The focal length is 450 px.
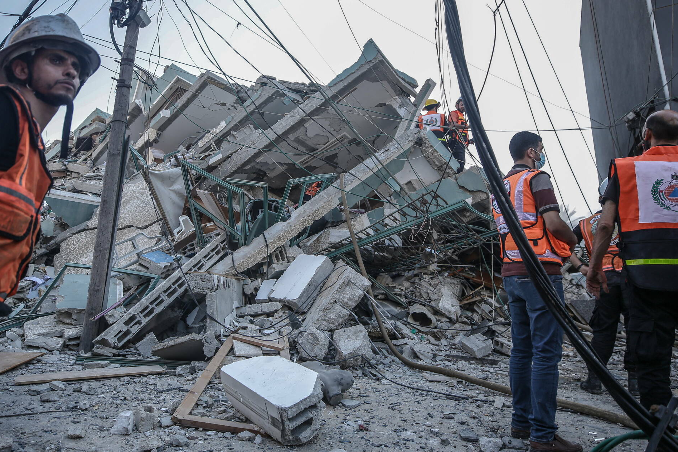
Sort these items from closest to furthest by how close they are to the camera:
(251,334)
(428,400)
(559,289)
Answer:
1. (559,289)
2. (428,400)
3. (251,334)

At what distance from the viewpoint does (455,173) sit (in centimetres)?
877

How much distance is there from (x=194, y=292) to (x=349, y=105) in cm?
585

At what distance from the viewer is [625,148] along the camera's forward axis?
846cm

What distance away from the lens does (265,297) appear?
5.99 metres

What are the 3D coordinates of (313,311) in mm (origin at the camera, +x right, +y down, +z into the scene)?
(-319, 1007, 5419)

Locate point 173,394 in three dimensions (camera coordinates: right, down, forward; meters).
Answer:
(-1.38, 1.38, 3.72)

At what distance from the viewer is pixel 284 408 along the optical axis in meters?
2.55

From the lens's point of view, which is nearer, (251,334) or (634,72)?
(251,334)

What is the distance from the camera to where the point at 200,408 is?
3.30 m

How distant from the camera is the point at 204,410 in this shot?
10.7ft

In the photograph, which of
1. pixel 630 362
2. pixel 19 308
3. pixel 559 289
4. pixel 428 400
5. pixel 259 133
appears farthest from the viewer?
pixel 259 133

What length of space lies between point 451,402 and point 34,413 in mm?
3101

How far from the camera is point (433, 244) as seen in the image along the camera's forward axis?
7168mm

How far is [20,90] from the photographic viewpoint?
1.29 meters

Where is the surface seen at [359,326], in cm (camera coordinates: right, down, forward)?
(21, 109, 502)

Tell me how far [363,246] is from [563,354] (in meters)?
2.96

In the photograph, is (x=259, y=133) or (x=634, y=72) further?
(x=259, y=133)

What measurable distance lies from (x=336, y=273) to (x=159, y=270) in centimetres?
317

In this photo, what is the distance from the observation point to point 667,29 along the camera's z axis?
6567 mm

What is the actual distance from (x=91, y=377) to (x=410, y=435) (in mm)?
2963

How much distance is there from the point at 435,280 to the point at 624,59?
5499mm
